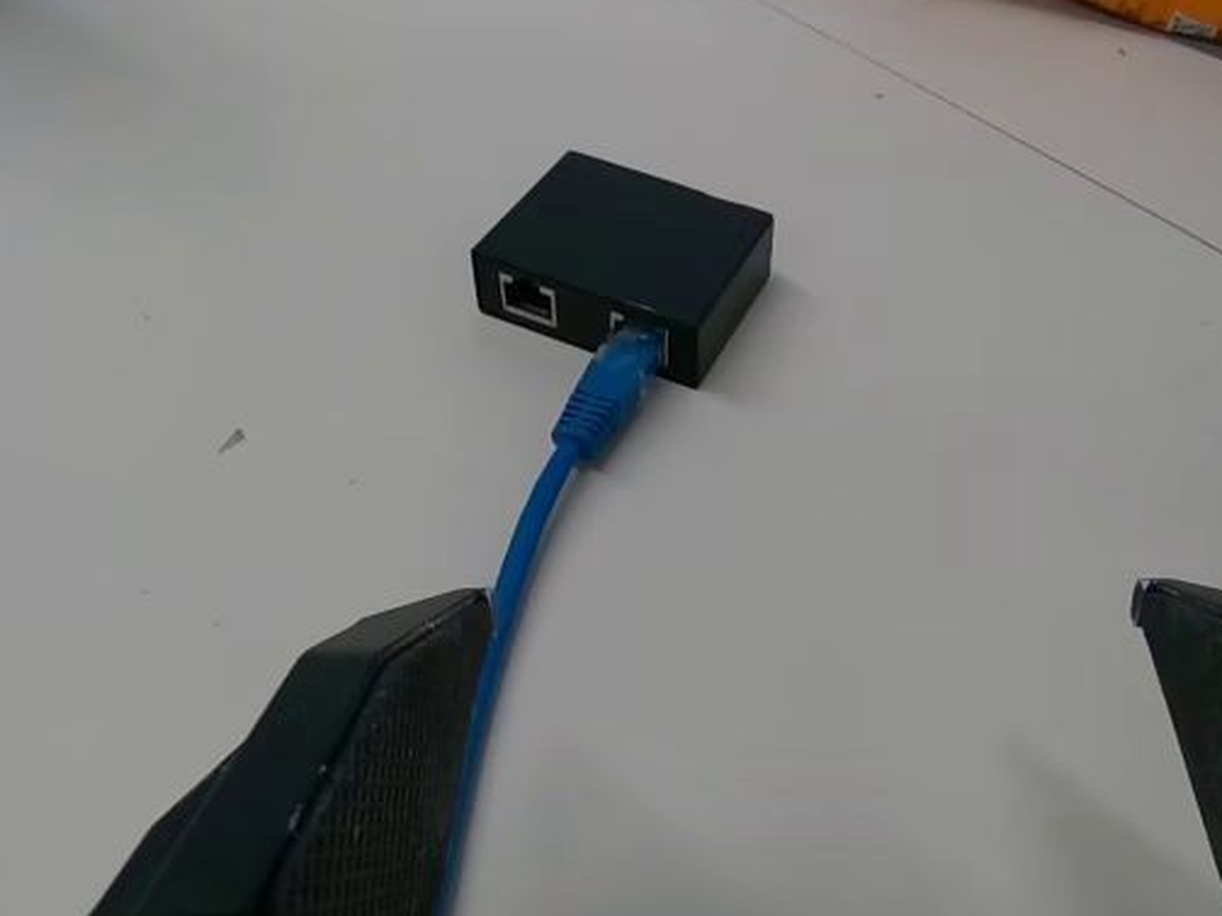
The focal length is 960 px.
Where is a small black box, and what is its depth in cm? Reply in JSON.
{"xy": [606, 244], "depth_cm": 20.7}
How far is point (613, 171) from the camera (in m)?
0.224
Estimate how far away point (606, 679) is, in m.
0.154
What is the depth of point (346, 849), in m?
0.065
